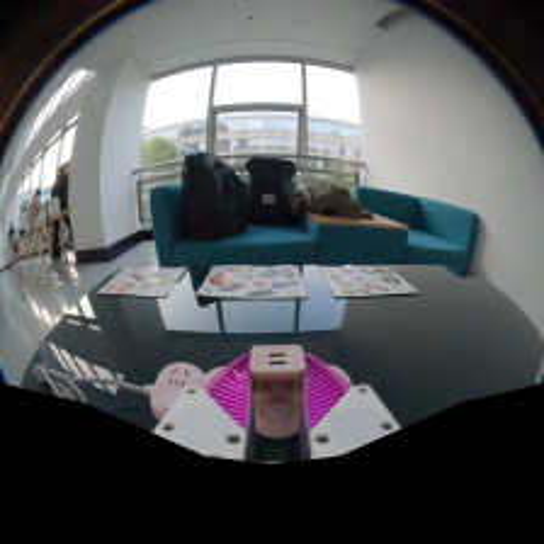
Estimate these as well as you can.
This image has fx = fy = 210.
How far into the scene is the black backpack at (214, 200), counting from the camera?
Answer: About 82.7 centimeters from the camera.
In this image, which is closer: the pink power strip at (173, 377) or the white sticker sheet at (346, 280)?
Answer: The pink power strip is the nearer one.
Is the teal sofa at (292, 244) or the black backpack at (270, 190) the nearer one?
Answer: The teal sofa is closer to the camera.
